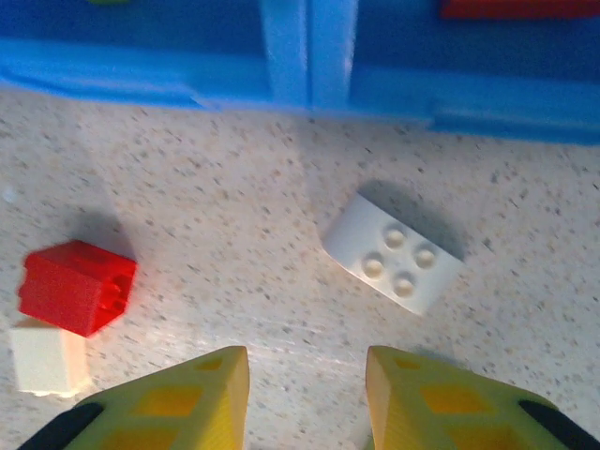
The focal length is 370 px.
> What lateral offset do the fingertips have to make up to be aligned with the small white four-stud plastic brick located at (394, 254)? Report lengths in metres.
0.040 right
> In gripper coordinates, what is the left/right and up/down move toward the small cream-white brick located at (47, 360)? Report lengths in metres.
0.140 left, 0.079 down
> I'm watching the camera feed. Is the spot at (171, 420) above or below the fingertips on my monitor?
below
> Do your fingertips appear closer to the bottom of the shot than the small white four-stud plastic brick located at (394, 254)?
yes
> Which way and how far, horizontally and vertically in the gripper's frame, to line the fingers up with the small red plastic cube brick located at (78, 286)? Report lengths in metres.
0.106 left, 0.027 down
